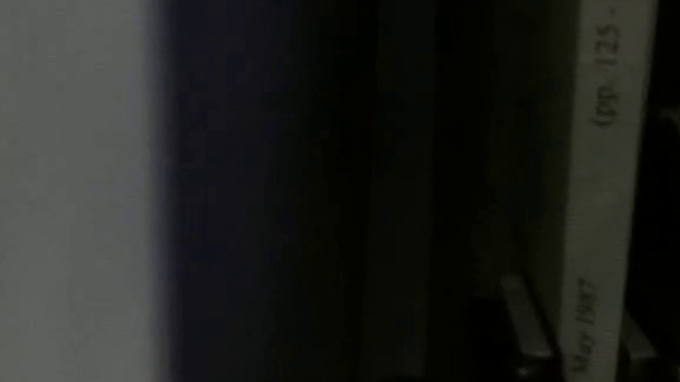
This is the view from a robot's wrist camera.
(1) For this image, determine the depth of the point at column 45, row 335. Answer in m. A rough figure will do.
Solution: approximately 0.08 m
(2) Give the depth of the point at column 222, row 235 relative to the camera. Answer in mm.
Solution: approximately 97 mm
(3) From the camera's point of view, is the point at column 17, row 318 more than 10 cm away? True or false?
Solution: false
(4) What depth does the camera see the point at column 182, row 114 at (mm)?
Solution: approximately 81 mm
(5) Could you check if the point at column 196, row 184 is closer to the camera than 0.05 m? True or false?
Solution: false
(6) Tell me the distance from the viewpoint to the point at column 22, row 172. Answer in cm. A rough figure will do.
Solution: approximately 8 cm
